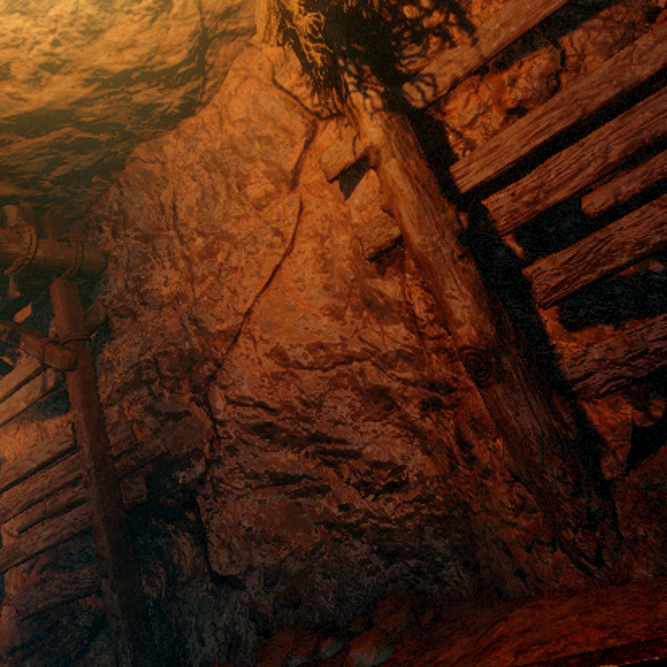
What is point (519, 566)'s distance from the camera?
2.84m

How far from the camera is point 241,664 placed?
3980mm

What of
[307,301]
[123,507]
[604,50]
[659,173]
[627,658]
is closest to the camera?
[627,658]

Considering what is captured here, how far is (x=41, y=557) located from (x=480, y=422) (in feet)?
16.9

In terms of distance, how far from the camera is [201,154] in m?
4.78

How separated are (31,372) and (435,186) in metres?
4.99

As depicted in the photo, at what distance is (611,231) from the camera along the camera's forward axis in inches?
108

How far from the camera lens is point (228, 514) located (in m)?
4.46

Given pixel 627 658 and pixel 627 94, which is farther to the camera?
pixel 627 94

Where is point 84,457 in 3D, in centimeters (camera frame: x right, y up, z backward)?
(-222, -109, -468)

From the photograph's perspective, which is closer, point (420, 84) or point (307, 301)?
point (420, 84)

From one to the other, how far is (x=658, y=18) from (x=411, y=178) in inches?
65.9

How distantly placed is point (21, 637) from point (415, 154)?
605 cm

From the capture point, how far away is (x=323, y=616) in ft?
12.9

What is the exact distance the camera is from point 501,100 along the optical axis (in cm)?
322

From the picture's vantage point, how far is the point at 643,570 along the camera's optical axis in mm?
2378

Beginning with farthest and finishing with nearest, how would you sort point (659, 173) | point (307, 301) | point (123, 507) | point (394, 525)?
point (123, 507), point (307, 301), point (394, 525), point (659, 173)

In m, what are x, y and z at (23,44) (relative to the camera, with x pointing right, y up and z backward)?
(-2.27, 2.12, -3.51)

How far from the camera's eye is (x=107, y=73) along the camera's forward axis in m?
3.99

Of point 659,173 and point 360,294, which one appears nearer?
point 659,173

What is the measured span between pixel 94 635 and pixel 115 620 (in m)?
1.57

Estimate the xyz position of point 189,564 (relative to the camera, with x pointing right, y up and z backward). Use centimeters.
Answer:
(-125, -197, -466)

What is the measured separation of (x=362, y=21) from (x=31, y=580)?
20.7ft
